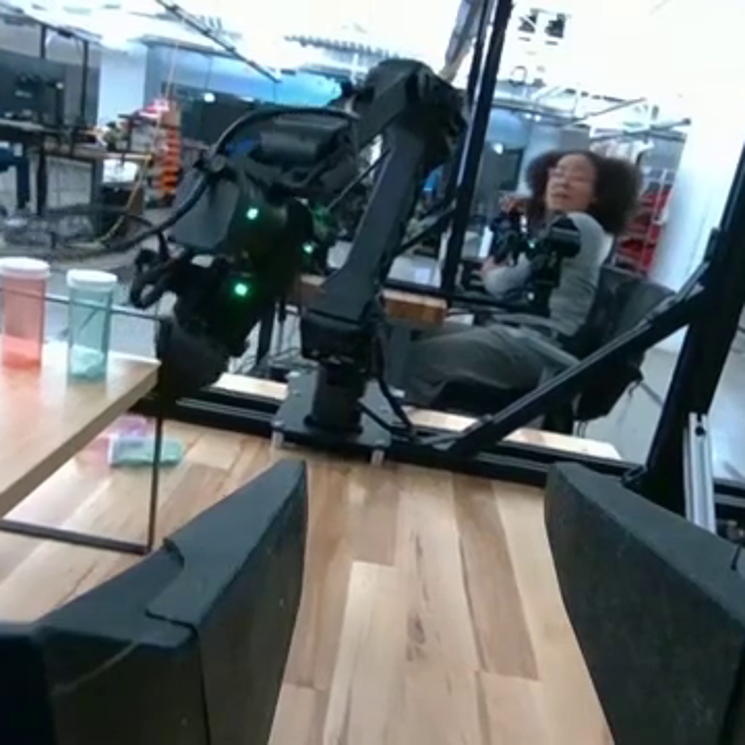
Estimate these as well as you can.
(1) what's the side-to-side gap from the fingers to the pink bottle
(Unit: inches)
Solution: For the pink bottle: 8.5 inches to the left.
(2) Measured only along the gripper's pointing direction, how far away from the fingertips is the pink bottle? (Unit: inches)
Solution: Approx. 11.3 inches.
